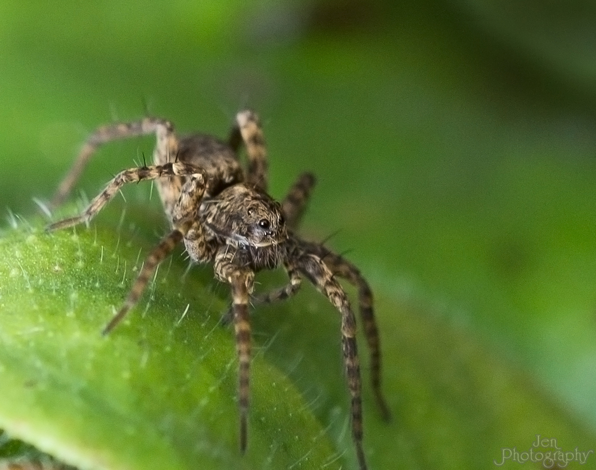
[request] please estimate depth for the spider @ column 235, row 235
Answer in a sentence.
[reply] The spider @ column 235, row 235 lies at roughly 34 mm from the camera.
